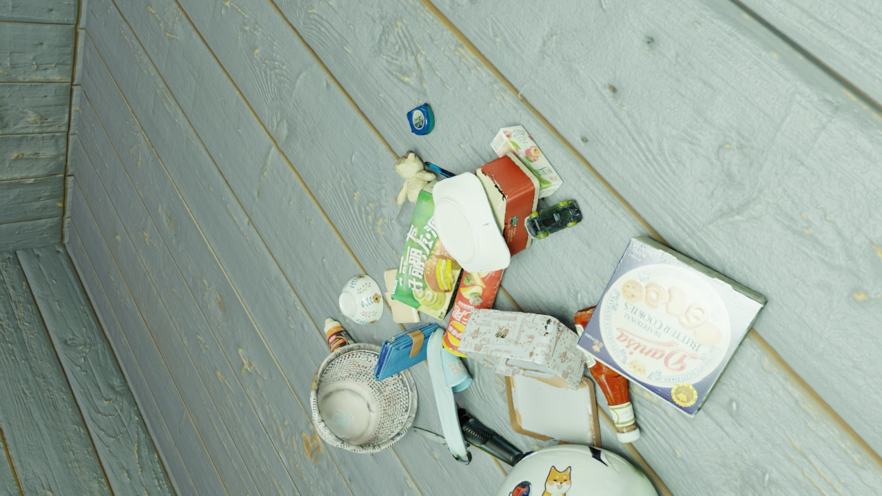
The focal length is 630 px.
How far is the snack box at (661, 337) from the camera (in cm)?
85.0
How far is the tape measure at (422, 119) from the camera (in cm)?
117.6
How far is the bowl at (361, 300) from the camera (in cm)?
140.3
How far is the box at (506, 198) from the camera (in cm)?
99.5
